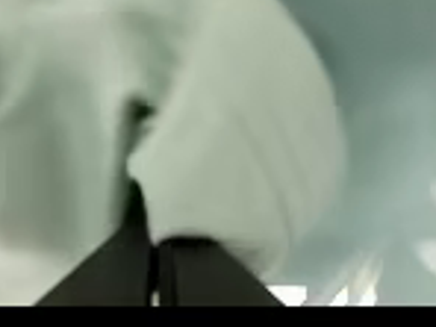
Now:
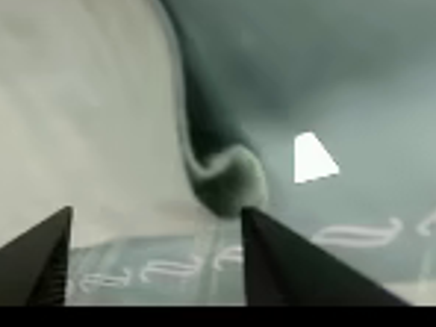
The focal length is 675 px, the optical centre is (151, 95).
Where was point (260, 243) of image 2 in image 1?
on the gripper
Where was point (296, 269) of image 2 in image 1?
on the gripper
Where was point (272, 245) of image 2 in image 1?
on the gripper
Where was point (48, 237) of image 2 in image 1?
on the gripper
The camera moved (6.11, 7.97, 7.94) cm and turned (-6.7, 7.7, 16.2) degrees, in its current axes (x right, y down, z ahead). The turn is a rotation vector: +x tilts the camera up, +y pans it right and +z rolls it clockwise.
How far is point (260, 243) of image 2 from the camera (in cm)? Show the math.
Match in image 1: it moves with the camera, so can't triangulate
Depth by eye: about 17.3 cm
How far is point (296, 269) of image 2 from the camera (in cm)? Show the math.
Match in image 1: it moves with the camera, so can't triangulate
Depth by eye: about 15.0 cm
